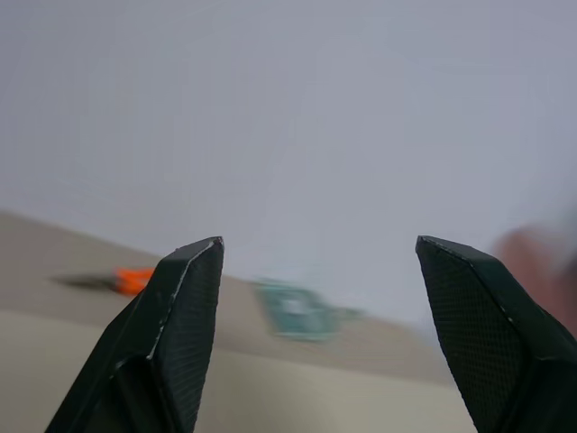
What depth would a depth sensor at the camera report for point (501, 388)? A rough figure will do.
64 mm
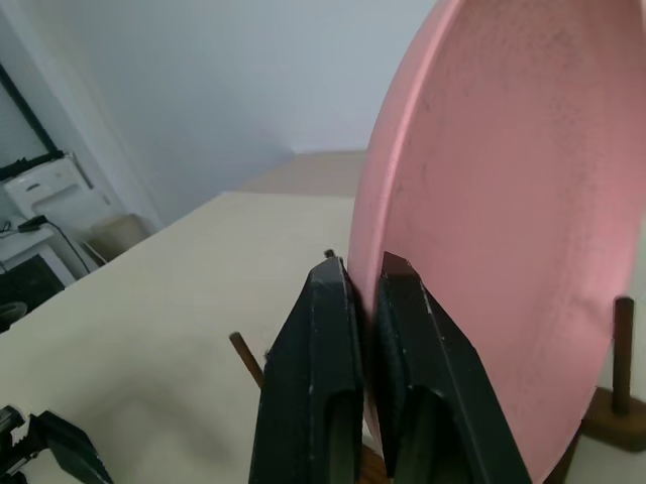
What depth would a depth sensor at the camera report for point (626, 104)? A rough figure will do.
163 mm
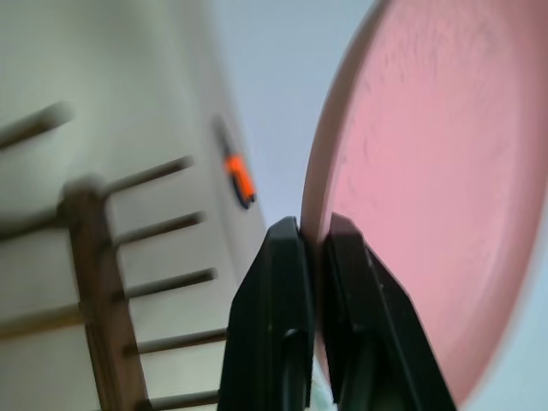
What depth would a depth sensor at the camera report for point (353, 181)? A rough figure will do.
114 mm
